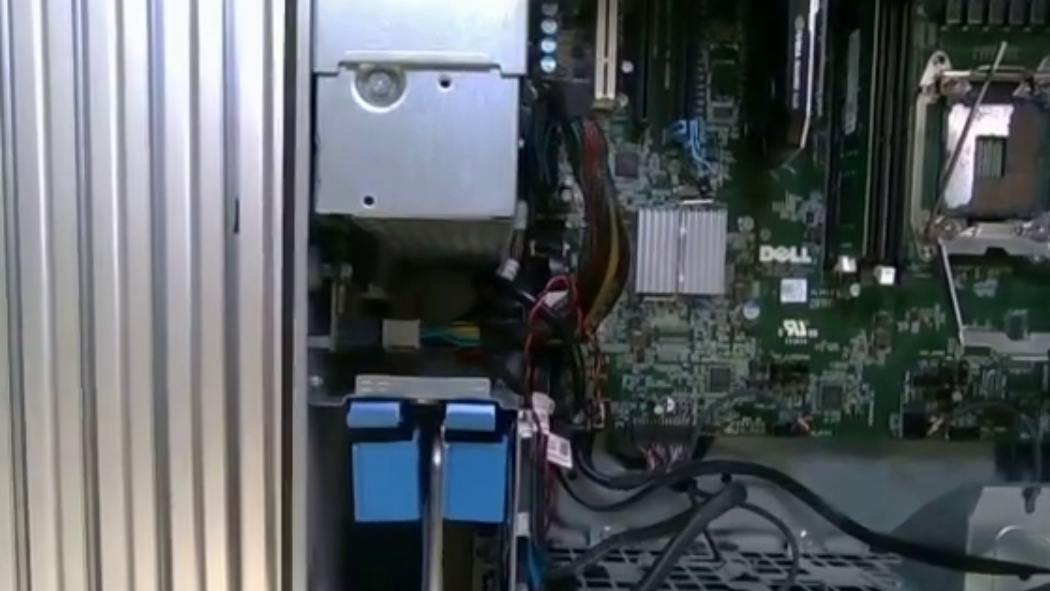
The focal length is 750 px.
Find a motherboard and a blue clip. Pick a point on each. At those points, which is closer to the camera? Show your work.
Motherboard: at (840, 121), depth ≈ 35.7 cm
Blue clip: at (387, 464), depth ≈ 24.4 cm
Depths: 24.4 < 35.7
Closer: blue clip
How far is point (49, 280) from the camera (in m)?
0.40
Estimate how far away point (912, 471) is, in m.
0.39
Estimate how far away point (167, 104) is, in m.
0.39
